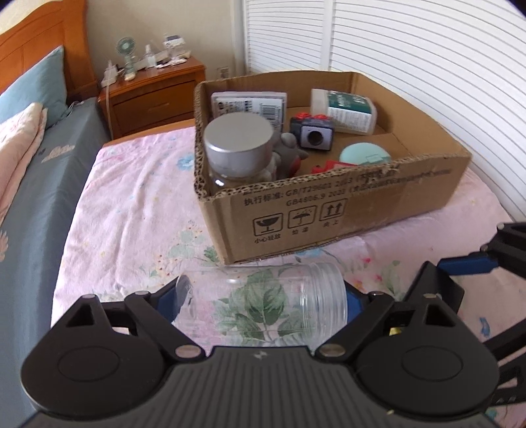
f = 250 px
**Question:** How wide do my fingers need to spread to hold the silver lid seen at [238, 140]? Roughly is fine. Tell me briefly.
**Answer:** 38mm

